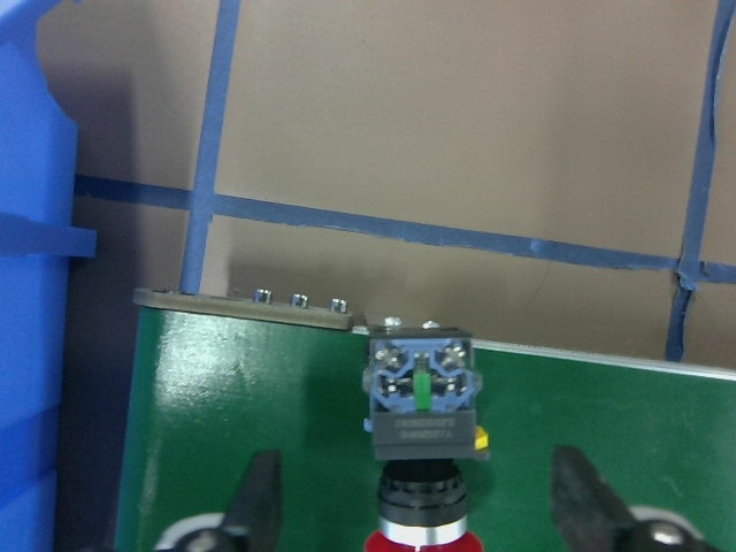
[request] camera to point x=75, y=518 distance pls
[reply] 28.0 cm
[request] Which of the two, point x=160, y=366 or point x=424, y=146, is further from the camera?
[reply] Point x=424, y=146
[request] Is the camera more than 20 cm away from point x=430, y=93?
[reply] Yes
[request] Could you check if point x=568, y=104 is closer to the camera than 20 cm?
[reply] No
[request] Who's farther from the camera here, point x=261, y=481 or point x=453, y=109?
[reply] Point x=453, y=109
